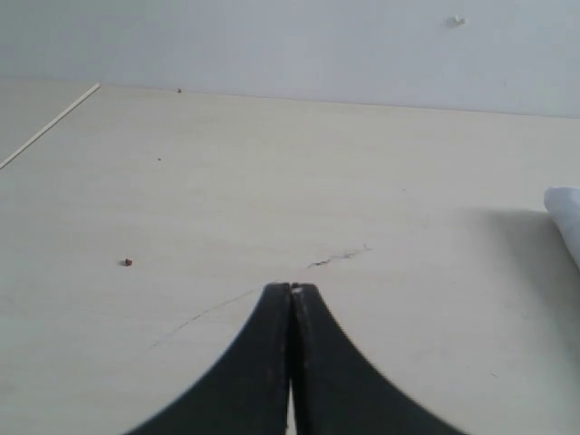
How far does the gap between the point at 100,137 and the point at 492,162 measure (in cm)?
48.3

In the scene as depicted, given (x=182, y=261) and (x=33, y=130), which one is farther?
(x=33, y=130)

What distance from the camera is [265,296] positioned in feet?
0.347

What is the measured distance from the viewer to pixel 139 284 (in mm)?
361

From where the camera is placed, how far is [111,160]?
516 mm

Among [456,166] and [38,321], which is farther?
[456,166]

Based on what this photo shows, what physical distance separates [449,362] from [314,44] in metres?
0.468

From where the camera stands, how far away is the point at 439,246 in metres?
0.411

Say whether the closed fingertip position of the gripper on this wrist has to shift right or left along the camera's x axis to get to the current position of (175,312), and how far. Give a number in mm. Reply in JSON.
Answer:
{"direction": "left", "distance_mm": 87}

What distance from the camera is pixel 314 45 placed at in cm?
63.5

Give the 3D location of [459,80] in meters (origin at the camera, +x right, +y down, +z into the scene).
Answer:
(0.248, -0.170, 0.651)

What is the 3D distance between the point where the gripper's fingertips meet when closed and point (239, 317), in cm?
22.8

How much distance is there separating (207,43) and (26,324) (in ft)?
1.480

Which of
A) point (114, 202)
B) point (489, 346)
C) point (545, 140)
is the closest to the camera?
point (489, 346)

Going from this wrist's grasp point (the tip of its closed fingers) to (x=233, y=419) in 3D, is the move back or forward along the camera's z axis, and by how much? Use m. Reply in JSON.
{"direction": "back", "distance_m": 0.058}

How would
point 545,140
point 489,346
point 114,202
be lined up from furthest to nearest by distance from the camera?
point 545,140, point 114,202, point 489,346

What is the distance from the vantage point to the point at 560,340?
0.330m

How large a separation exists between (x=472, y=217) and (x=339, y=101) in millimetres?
305

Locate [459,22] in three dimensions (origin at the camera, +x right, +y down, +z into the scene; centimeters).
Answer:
(23.0, -23.5, 60.4)

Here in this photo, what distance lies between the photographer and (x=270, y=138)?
0.574m

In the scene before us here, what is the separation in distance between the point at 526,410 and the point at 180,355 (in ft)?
0.747

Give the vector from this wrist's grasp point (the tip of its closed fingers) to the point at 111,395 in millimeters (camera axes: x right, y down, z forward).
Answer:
(-113, 93, 165)

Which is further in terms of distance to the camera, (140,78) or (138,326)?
(140,78)

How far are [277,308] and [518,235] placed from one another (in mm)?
397

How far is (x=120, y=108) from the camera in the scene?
24.94 inches

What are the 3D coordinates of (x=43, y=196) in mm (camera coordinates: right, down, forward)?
(-248, -1, 456)

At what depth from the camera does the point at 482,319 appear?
1.127 ft
